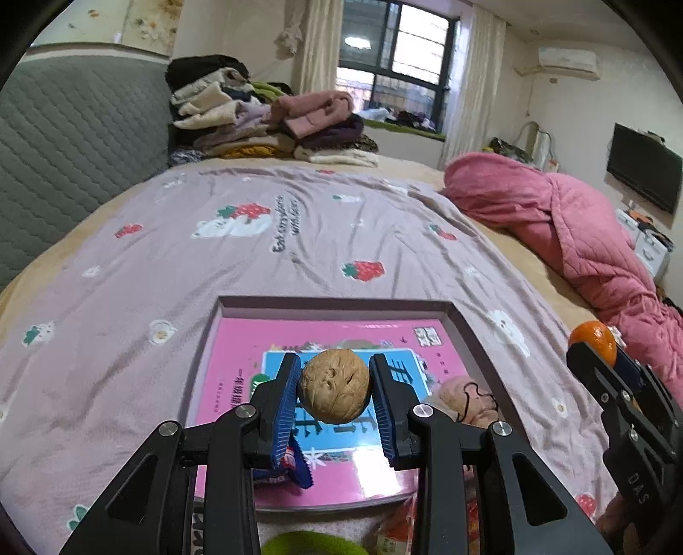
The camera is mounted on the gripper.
For this photo, is the purple strawberry-print bedspread at pixel column 299, row 239 or the point at column 244, row 479 closer to the camera? the point at column 244, row 479
Depth estimate for the shallow grey tray at pixel column 337, row 304, please. 31.8 cm
Find the depth of the small blue snack packet. 16.1 cm
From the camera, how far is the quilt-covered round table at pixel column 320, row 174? not in the image
Straight-line distance, the point at column 354, row 86 to the walnut at pixel column 335, row 391? 355.5 cm
